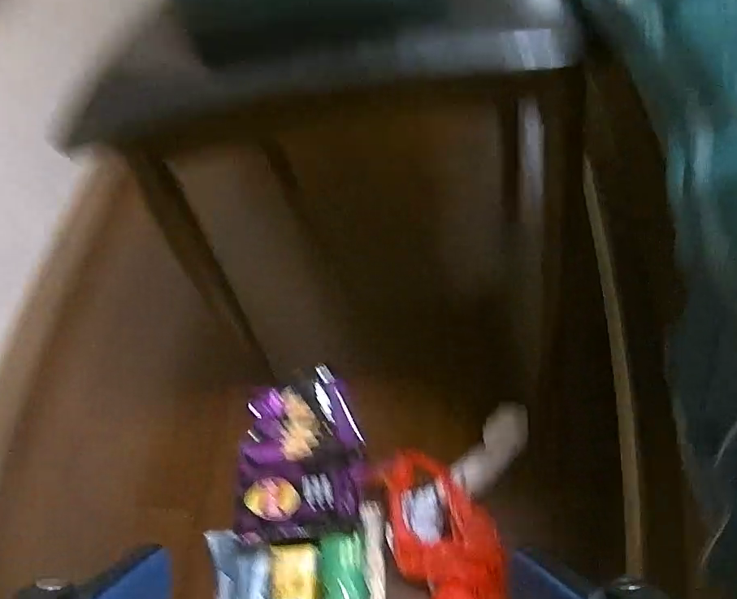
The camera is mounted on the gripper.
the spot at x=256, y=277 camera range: 86.5 centimeters
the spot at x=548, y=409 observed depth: 66.8 centimeters
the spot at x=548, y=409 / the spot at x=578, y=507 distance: 12.0 centimeters
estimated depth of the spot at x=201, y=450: 72.0 centimeters
